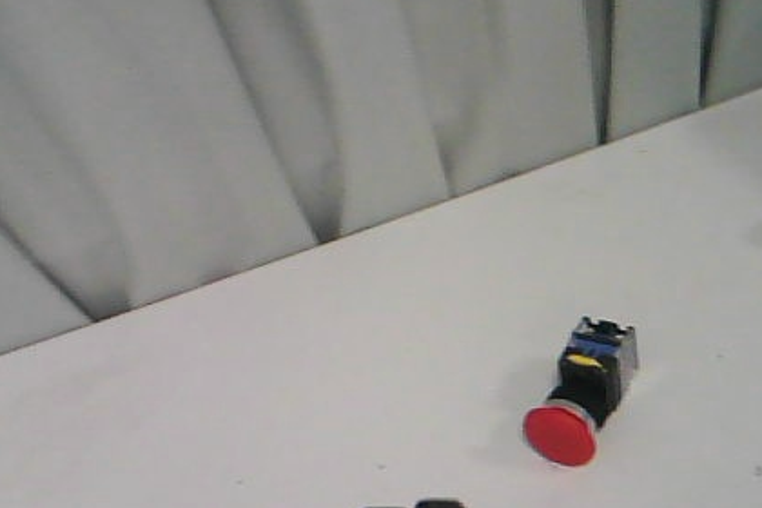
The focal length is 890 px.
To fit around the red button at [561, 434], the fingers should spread 3.6 cm.
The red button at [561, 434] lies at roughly 44.0 cm from the camera.
